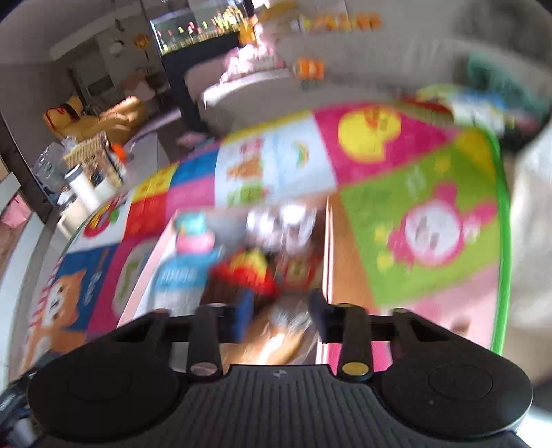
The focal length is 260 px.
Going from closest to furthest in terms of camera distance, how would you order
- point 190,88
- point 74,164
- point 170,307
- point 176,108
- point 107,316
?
point 170,307 < point 107,316 < point 74,164 < point 190,88 < point 176,108

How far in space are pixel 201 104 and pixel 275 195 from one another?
5.630 ft

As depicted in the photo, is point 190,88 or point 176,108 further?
point 176,108

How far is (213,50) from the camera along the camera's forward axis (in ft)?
5.84

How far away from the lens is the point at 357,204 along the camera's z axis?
33.7 centimetres

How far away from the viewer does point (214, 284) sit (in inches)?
8.79

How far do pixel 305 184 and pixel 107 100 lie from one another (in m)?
5.26

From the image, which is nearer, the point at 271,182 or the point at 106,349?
the point at 106,349

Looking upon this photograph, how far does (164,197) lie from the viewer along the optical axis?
44.7cm

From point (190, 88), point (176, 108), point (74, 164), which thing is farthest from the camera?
point (176, 108)

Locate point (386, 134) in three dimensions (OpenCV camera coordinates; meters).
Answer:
(0.178, -0.163, 0.380)

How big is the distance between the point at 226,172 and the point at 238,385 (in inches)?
16.54

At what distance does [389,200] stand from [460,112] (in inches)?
9.74

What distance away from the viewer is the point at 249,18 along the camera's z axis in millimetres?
1737

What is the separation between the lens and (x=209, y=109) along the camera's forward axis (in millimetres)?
1507

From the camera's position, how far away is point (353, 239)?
0.31 m

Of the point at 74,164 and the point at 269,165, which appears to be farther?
the point at 74,164

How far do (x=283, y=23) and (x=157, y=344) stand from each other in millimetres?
1999

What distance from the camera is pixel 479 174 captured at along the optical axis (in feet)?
0.78

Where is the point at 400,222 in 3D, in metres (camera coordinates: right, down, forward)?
(0.150, -0.013, 0.293)

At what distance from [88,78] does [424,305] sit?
21.118 feet

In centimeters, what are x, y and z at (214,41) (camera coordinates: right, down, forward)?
(-57.0, -166.0, 172.8)

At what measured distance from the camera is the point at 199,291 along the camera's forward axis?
24.5 centimetres
